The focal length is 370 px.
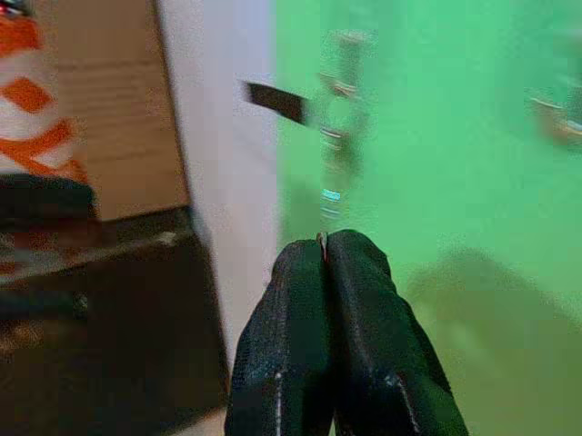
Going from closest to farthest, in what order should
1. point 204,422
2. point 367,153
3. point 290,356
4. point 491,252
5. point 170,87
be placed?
point 290,356
point 491,252
point 367,153
point 170,87
point 204,422

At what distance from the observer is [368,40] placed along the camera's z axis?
0.584 feet

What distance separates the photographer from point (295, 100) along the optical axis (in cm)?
25.5

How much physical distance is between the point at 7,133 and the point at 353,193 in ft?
2.09

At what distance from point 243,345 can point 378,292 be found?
0.089 ft

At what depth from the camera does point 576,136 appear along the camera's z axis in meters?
0.11

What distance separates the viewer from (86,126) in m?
0.56

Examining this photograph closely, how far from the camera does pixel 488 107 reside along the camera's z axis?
130mm

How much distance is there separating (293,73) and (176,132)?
1.380 feet

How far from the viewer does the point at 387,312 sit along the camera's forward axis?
6.5 centimetres

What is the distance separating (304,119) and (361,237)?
0.17 m

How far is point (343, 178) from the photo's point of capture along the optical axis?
0.22 metres

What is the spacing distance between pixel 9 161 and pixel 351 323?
73.0 centimetres

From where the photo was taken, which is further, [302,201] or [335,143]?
[302,201]

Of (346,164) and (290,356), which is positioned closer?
(290,356)

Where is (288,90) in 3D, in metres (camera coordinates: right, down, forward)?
(-0.002, -0.089, 0.261)

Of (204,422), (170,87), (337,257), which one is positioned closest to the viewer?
(337,257)

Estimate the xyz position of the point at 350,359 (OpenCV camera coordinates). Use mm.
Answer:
(10, 24, 60)

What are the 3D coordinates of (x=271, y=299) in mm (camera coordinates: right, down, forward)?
(-4, 16, 70)

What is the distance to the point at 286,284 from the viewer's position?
0.232 feet

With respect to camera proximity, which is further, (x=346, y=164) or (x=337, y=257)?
(x=346, y=164)

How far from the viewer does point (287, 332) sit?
0.06 meters
